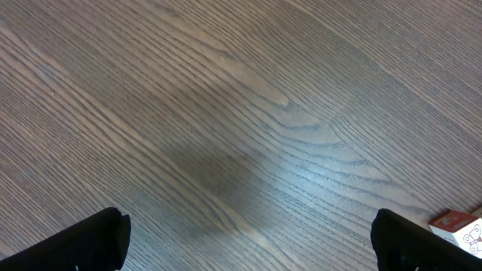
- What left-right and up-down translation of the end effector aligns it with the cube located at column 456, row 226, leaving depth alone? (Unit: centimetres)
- 19.9cm right, 10.2cm down
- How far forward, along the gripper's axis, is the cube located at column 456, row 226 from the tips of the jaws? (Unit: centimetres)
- around 9.5cm
